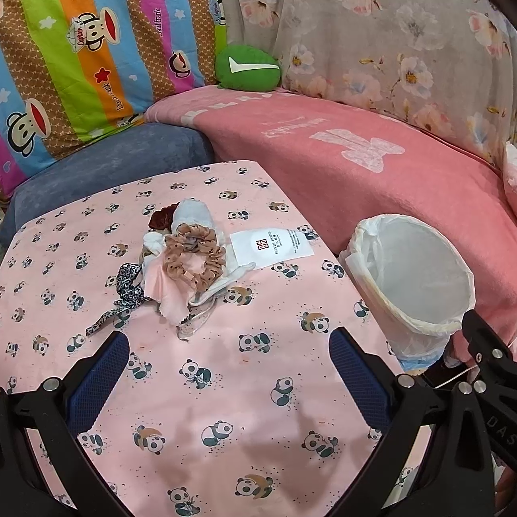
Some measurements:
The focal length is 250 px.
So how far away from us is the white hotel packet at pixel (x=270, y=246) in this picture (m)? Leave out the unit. 0.339
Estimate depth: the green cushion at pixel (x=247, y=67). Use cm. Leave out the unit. 96.3
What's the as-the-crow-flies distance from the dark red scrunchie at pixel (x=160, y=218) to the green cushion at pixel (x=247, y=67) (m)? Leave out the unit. 1.134
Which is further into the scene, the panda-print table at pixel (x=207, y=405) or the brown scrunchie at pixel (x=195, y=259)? brown scrunchie
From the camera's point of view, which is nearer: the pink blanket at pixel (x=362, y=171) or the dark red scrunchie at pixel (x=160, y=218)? dark red scrunchie
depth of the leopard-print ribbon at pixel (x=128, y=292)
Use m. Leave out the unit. 0.295
